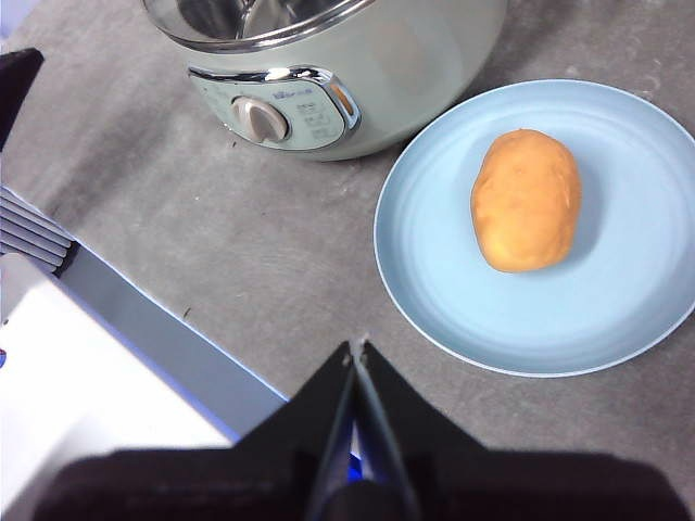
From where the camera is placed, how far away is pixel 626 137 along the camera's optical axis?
1.041 ft

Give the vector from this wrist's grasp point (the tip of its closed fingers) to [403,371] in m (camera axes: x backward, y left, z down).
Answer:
(-0.184, -0.031, 0.047)

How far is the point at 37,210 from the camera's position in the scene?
0.51m

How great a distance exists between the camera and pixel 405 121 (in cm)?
33.9

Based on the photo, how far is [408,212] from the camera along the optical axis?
0.35m

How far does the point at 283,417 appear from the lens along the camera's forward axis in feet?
0.29

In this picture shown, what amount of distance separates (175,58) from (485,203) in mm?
411

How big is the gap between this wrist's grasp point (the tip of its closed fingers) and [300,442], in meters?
0.05

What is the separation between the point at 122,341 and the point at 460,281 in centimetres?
27.7

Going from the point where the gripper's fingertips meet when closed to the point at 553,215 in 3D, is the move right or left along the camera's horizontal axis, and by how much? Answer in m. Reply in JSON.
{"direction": "right", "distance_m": 0.107}

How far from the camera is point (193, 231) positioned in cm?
42.6

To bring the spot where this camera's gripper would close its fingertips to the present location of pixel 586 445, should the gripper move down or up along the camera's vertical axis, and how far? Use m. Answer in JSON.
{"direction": "down", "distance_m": 0.076}

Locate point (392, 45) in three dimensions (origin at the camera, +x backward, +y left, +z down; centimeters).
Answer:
(-29.0, -2.1, -12.6)

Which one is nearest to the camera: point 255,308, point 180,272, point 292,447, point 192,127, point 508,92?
point 292,447

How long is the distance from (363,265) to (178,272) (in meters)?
0.17

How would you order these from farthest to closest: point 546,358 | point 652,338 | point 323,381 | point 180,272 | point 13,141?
point 13,141, point 180,272, point 546,358, point 652,338, point 323,381

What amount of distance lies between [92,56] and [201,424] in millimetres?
482

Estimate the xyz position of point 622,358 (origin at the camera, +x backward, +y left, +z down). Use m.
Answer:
(-0.261, -0.141, 0.053)

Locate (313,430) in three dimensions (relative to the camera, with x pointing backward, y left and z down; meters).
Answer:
(-0.085, 0.007, 0.030)

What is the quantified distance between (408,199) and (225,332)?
172mm

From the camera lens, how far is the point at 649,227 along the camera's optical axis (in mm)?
295

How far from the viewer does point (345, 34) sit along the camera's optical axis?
27.4 centimetres

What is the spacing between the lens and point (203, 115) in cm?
47.9

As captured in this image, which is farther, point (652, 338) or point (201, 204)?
point (201, 204)

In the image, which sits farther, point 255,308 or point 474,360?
point 255,308

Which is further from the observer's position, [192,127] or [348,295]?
[192,127]

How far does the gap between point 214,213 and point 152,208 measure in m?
0.07
